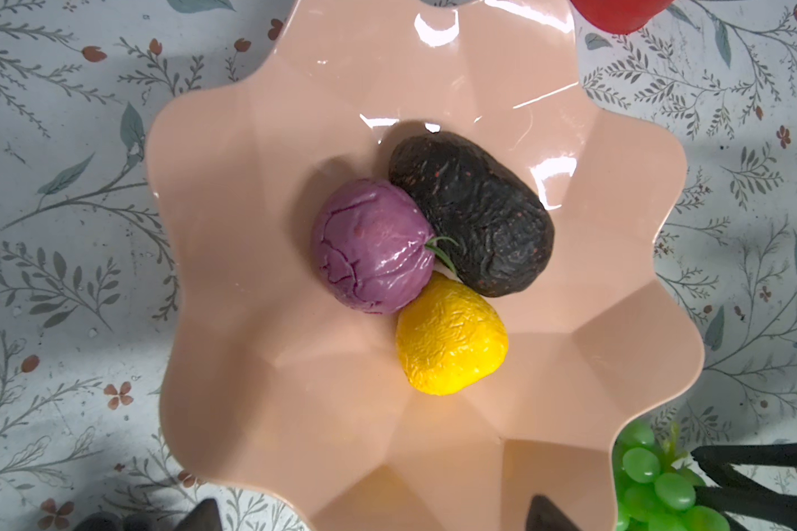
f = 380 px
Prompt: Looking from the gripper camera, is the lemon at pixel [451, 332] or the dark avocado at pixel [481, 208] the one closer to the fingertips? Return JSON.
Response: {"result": "lemon"}

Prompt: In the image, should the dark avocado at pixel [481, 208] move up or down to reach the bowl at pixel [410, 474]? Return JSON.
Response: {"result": "down"}

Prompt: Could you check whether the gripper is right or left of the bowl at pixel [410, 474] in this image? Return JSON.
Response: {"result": "left"}

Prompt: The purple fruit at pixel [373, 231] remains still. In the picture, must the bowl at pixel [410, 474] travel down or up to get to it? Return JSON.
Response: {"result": "up"}

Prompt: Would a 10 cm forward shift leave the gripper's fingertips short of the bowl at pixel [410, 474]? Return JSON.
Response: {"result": false}

